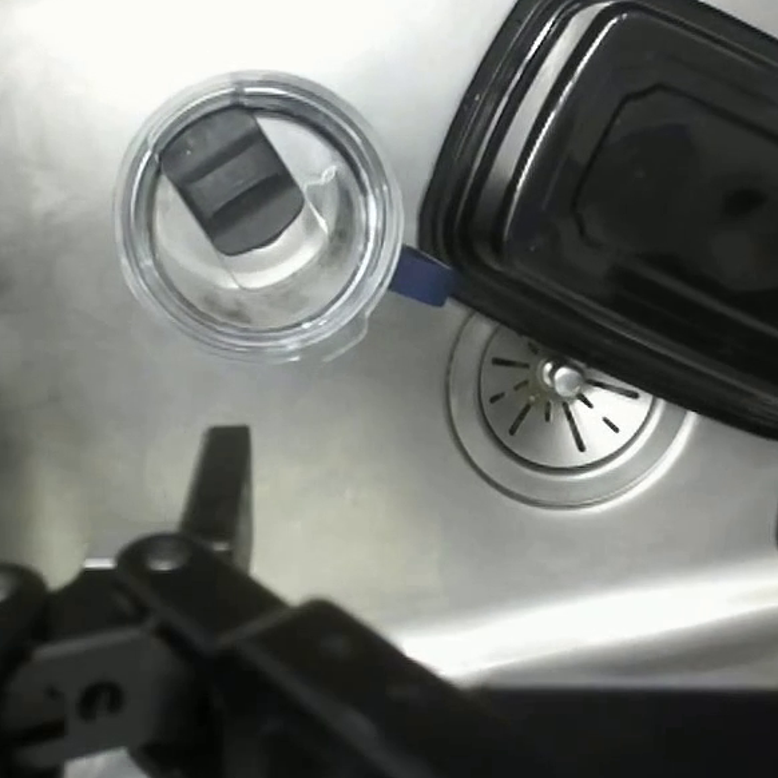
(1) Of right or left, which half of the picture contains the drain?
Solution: Right
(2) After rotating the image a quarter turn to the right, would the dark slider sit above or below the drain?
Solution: Above
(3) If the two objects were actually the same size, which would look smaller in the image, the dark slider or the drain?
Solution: The drain
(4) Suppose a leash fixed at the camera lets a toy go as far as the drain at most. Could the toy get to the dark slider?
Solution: Yes
